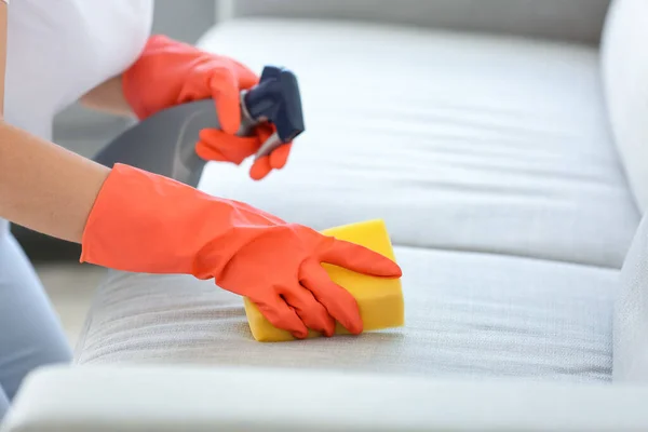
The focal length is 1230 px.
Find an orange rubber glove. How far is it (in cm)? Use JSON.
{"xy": [226, 248], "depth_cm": 109.8}
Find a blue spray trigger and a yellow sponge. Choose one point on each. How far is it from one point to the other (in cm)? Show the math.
Blue spray trigger: pixel (277, 102), depth ≈ 129.1 cm
Yellow sponge: pixel (359, 285), depth ≈ 111.3 cm
Difference in the image plane ≈ 20.0 cm
Depth difference = 129.1 - 111.3 = 17.8 cm
Distance = √(difference in the image plane² + depth difference²) = √(20.0² + 17.8²) = 26.8 cm
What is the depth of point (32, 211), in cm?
105.9
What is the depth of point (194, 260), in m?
1.106
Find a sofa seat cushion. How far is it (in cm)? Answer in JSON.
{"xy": [430, 338], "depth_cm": 113.3}
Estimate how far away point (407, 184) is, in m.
1.408
